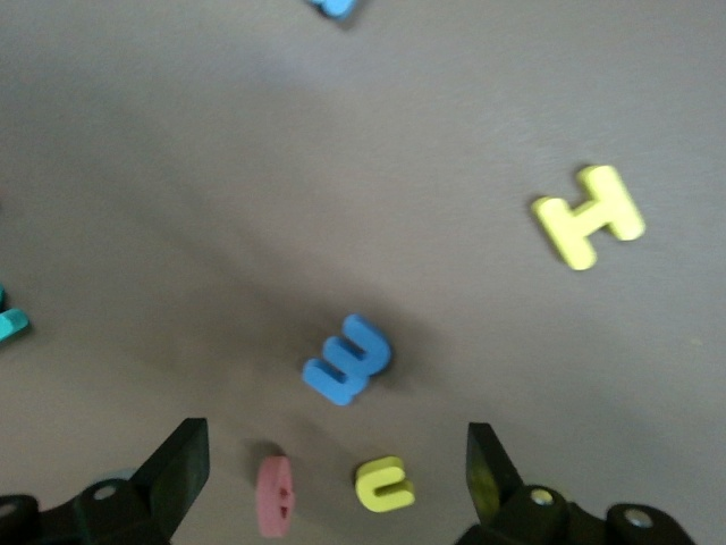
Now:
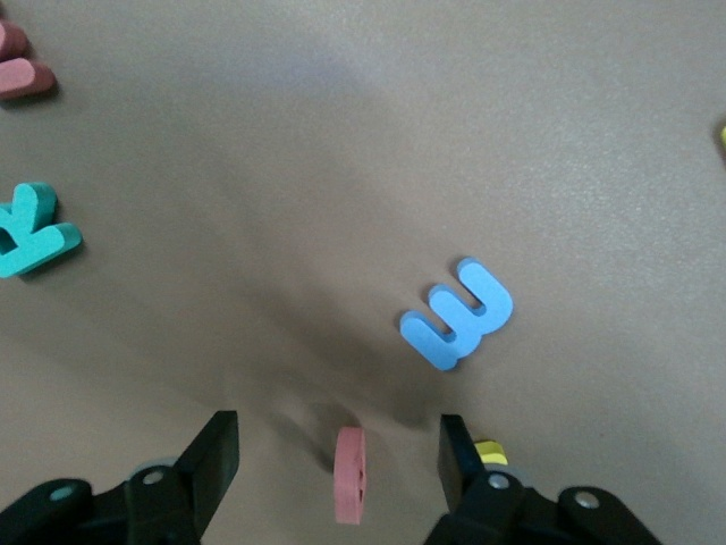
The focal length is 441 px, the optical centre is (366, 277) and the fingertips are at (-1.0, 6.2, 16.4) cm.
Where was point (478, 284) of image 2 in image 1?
[359, 335]
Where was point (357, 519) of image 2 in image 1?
[280, 532]
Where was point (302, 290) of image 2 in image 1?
[222, 347]
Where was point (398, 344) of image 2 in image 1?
[304, 386]
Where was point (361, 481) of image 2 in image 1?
[284, 501]
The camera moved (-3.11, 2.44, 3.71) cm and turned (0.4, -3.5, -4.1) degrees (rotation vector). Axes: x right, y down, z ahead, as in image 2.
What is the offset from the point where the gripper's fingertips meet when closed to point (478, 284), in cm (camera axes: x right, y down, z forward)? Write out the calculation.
Same point in image 1: (359, 335)
Lens distortion: small
Corrected for the turn = (359, 335) rotated by (-0.4, 3.5, 4.1) degrees = (382, 338)
Disparity in x = 382 - 478 = -96 px
Pixels from centre = 382 - 366 = 16 px
Depth = (focal length · move right - pixels from centre · move ahead) / disparity = (441 · (-3.11) - 16 · 3.71) / (-96) = (-1371.51 - 59.36) / (-96) = -1430.87 / (-96) = 14.9 cm
Right of the camera = (x - centre x) · depth / focal length = (478 - 366) · 14.9 / 441 = 3.8 cm
Down from the camera = (y - centre y) · depth / focal length = (284 - 277) · 14.9 / 441 = 0.2 cm
Offset = (right, down, depth) - fingertips = (3.8, 0.2, 14.9) - (-1.0, 6.2, 16.4) = (4.8, -6.0, -1.5) cm
Between the fingers? no
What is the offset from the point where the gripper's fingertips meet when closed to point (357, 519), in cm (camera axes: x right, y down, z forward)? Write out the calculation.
Same point in image 1: (280, 532)
Lens distortion: small
Corrected for the turn = (280, 532) rotated by (-0.4, 3.5, 4.1) degrees = (289, 527)
Disparity in x = 289 - 357 = -68 px
Pixels from centre = 289 - 366 = -77 px
Depth = (focal length · move right - pixels from centre · move ahead) / disparity = (441 · (-3.11) - (-77) · 3.71) / (-68) = (-1371.51 - (-285.67)) / (-68) = -1085.84 / (-68) = 16.0 cm
Right of the camera = (x - centre x) · depth / focal length = (357 - 366) · 16.0 / 441 = -0.3 cm
Down from the camera = (y - centre y) · depth / focal length = (519 - 277) · 16.0 / 441 = 8.8 cm
Offset = (right, down, depth) - fingertips = (-0.3, 8.8, 16.0) - (-1.0, 6.2, 16.4) = (0.7, 2.6, -0.4) cm
Between the fingers? no
